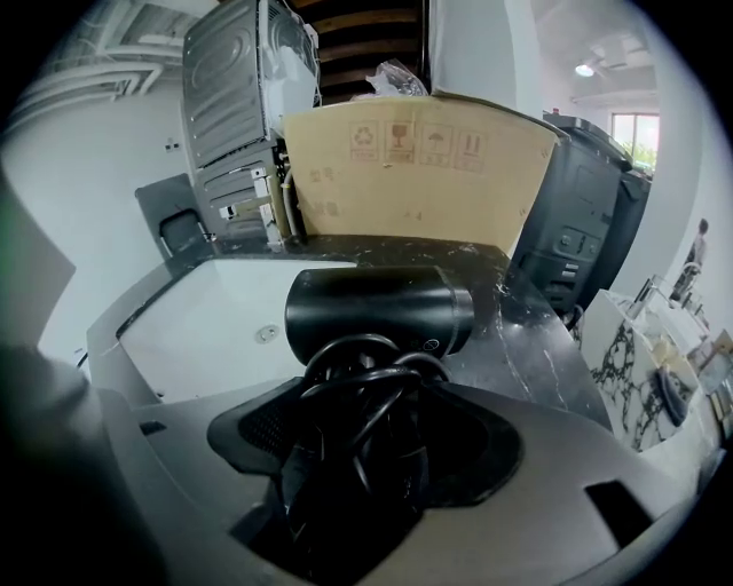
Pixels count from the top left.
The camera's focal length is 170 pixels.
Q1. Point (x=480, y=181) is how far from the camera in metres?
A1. 0.243 m

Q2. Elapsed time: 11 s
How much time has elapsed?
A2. 11 seconds

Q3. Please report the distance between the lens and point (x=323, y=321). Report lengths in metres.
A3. 0.089 m

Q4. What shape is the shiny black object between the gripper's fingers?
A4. Cylindrical

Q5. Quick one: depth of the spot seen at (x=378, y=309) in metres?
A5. 0.090 m

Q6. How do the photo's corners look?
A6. Black, from the fisheye lens

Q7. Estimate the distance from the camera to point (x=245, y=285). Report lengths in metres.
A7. 0.331 m

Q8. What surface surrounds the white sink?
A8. A dark marbled countertop

